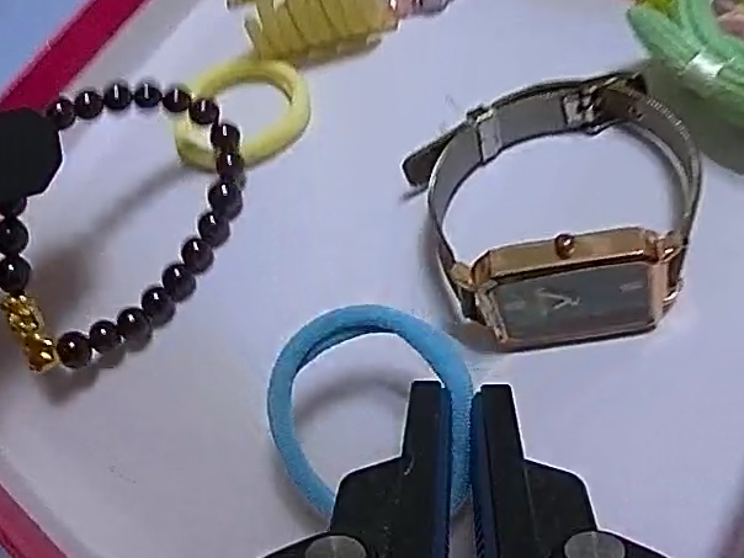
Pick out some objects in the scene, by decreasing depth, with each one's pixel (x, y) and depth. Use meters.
1. yellow hair tie: [192, 147]; 0.189 m
2. wrist watch: [564, 288]; 0.130 m

